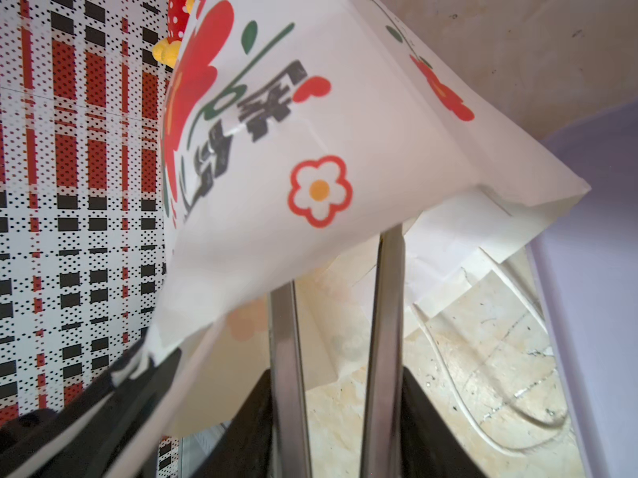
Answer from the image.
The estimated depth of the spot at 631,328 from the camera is 0.130 m.
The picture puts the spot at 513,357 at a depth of 0.169 m.
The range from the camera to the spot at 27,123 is 0.374 m.
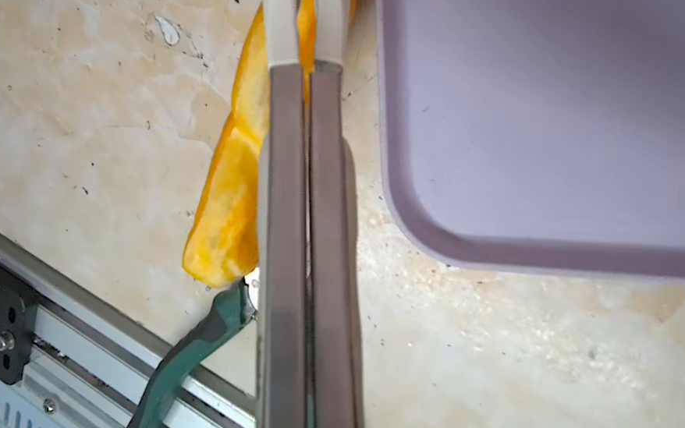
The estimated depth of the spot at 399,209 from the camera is 0.219 m.
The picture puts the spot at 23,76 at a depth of 0.288 m.
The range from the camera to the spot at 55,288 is 0.316 m.
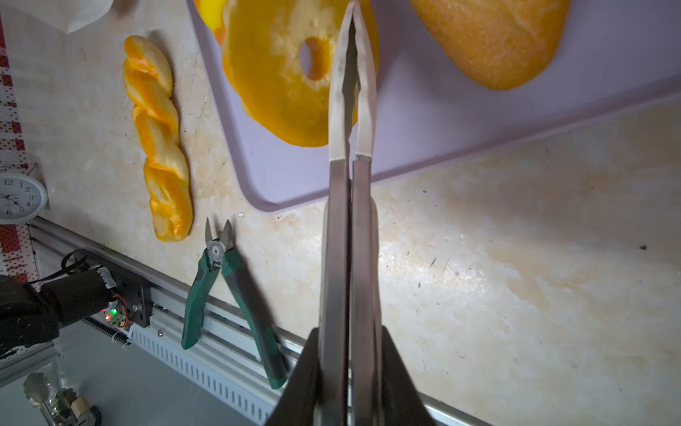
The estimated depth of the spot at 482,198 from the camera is 0.159 m.
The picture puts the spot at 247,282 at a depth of 0.250 m.
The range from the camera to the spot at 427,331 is 0.189 m.
